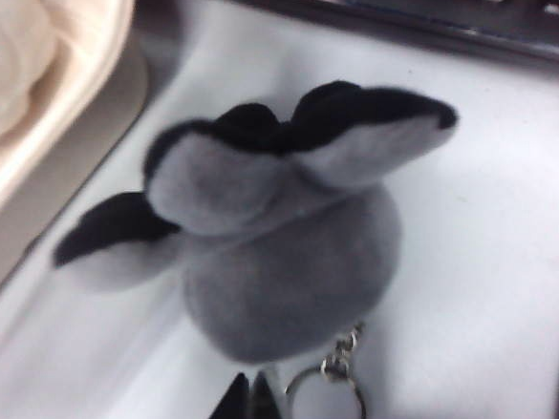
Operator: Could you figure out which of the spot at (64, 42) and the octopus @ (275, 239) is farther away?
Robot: the spot at (64, 42)
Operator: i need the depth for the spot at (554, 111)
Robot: 13.0 cm
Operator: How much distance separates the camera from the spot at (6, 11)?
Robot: 13.0 cm
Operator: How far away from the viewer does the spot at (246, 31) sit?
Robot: 15.1 cm
